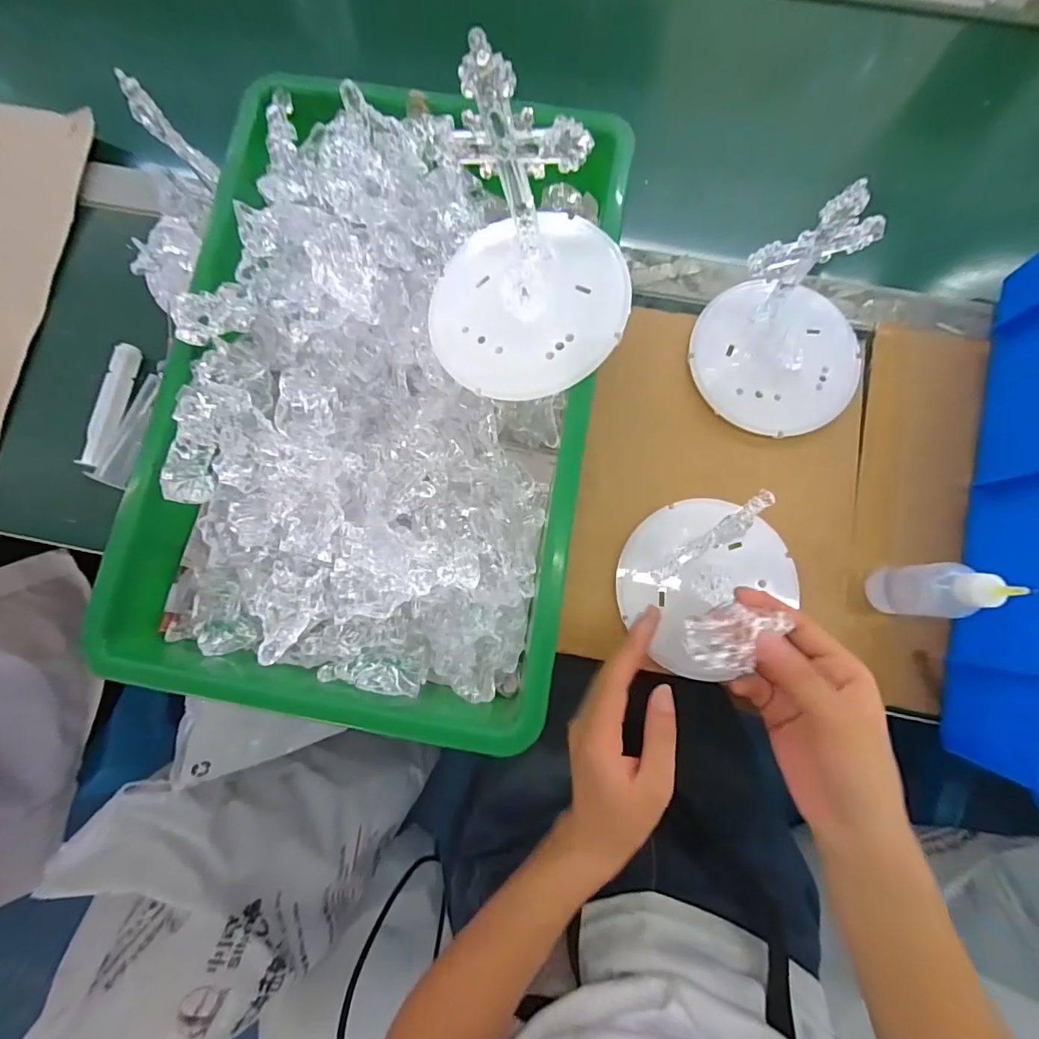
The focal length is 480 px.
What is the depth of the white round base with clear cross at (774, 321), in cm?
33.2
